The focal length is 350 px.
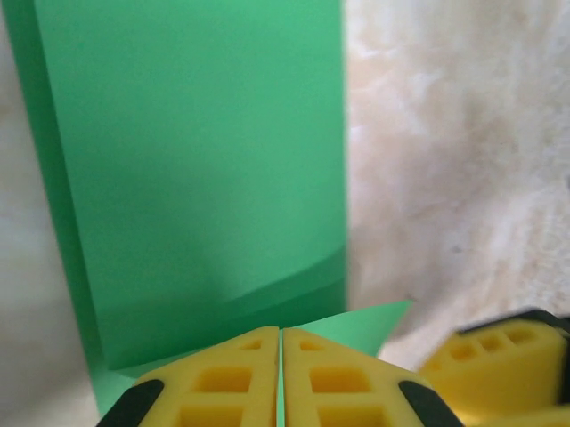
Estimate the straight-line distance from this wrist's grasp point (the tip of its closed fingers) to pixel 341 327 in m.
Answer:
0.067

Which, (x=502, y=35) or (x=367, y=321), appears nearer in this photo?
(x=367, y=321)

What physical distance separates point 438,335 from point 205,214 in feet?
0.590

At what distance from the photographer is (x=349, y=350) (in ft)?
0.252

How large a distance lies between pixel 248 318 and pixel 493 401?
10.1cm

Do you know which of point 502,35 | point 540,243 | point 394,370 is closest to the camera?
point 394,370

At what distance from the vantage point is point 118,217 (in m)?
0.088

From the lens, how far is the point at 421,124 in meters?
0.167

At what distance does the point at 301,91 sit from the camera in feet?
0.388

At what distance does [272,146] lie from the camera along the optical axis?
4.51 inches

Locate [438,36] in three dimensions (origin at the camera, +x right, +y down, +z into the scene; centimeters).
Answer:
(7.5, -8.5, 16.4)

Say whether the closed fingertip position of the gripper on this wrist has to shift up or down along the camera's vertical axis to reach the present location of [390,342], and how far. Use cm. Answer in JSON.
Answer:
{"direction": "down", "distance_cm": 3.1}

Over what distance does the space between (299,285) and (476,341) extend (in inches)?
2.85

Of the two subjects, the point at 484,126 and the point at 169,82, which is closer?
the point at 169,82

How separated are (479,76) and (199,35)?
171 mm

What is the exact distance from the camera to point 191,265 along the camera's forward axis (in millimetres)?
103

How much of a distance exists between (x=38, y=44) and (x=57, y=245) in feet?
0.143

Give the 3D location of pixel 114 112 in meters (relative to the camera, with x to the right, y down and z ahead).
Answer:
(-0.040, -0.025, 0.084)

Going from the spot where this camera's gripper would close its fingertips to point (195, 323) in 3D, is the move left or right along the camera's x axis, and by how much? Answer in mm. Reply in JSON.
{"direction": "left", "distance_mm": 27}

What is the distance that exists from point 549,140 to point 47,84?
352 mm

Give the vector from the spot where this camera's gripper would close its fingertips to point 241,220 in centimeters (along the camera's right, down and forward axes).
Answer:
(-1.3, -3.3, 1.8)

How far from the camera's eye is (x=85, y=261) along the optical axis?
0.085 m

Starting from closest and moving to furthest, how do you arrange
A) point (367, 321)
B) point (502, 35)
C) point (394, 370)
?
1. point (394, 370)
2. point (367, 321)
3. point (502, 35)

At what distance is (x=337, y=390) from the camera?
0.072 metres

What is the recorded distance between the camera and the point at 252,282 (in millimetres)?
119

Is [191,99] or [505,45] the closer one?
[191,99]

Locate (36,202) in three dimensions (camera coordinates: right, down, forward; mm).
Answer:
(-54, -3, 77)
